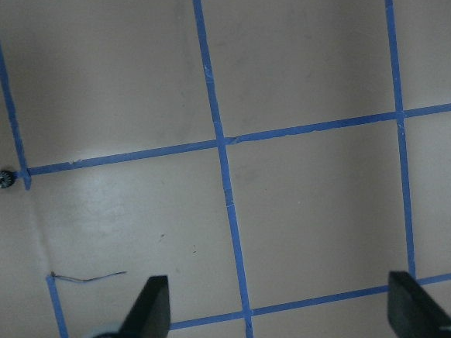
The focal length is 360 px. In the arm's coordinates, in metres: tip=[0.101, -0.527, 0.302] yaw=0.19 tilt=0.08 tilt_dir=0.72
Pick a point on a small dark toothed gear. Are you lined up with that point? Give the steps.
Small dark toothed gear: pixel (8, 178)
Spot straight below the gripper: (242, 180)
Error right in the image ~ -0.291 m
Error up in the image ~ 0.013 m
Image right, in the arm's axes = (cos(yaw), sin(yaw)) = (cos(0.19), sin(0.19)) = (0.982, 0.189)
Image up, in the arm's axes = (-sin(yaw), cos(yaw)) = (-0.189, 0.982)
Move = error right * image right + error up * image up = -0.291 * (0.982, 0.189) + 0.013 * (-0.189, 0.982) = (-0.288, -0.042) m
New position = tip + move = (0.101, -0.527) + (-0.288, -0.042) = (-0.187, -0.569) m
Length of the move = sqrt((-0.288)**2 + (-0.042)**2) = 0.291 m
Lined up (within 0.02 m)? 0.291 >= 0.02, so no
